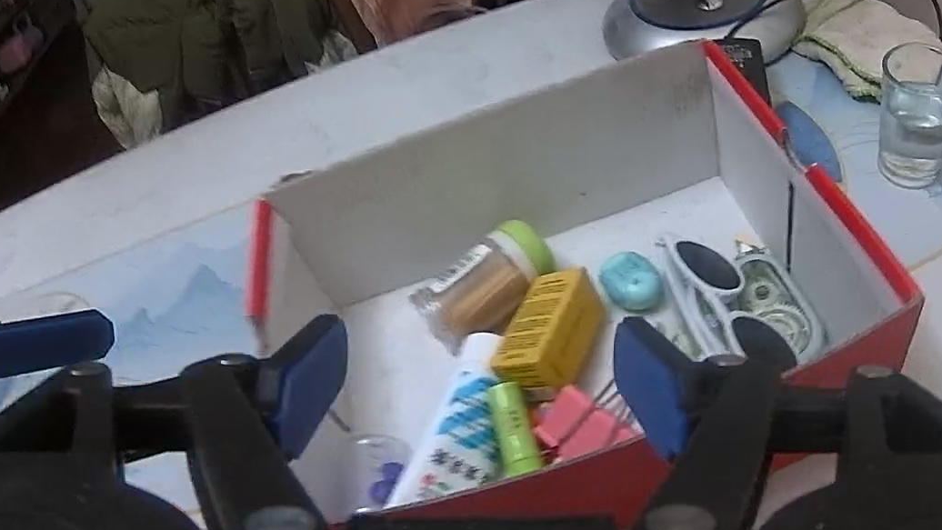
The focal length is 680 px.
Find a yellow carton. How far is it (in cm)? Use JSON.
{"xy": [550, 326], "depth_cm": 33.7}
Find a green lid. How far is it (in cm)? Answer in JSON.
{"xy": [526, 245], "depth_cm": 38.4}
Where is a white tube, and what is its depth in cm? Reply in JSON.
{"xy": [455, 429], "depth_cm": 31.7}
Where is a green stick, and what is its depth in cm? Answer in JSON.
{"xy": [514, 429], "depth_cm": 31.3}
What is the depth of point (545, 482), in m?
0.219
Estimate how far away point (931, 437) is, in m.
0.071
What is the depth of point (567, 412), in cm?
31.2
